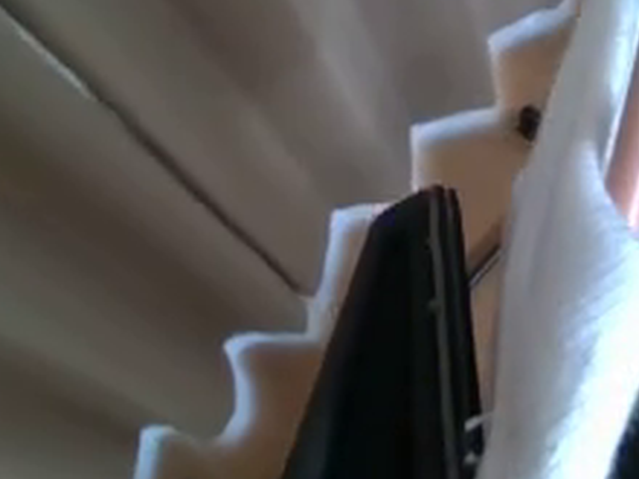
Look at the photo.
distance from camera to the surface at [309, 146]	124.5 centimeters
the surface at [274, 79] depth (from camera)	109.6 centimeters
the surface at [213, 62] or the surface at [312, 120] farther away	The surface at [312, 120]
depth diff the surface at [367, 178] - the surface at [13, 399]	29.1 centimeters
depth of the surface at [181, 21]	95.9 centimeters
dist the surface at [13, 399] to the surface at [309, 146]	47.3 centimeters
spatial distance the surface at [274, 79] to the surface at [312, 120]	10.7 centimeters
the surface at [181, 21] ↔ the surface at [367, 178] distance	46.2 centimeters
